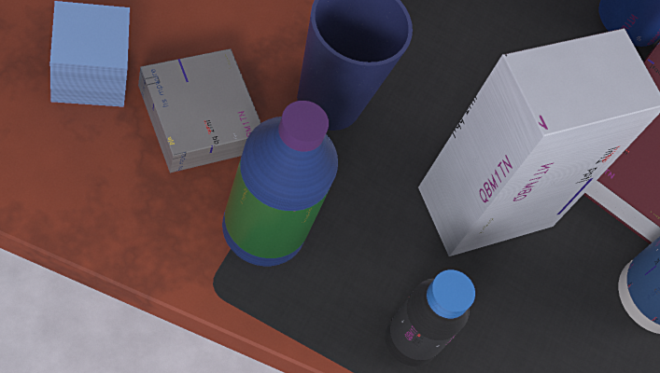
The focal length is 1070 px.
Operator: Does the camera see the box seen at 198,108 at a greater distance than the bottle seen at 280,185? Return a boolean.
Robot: true
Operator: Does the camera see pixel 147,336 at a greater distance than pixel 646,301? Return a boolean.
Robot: true
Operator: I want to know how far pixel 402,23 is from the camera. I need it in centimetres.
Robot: About 80.0 cm.
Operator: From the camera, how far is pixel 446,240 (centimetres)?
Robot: Around 83.5 cm.
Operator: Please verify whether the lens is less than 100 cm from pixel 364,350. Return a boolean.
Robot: true
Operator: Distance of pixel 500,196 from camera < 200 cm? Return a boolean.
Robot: true
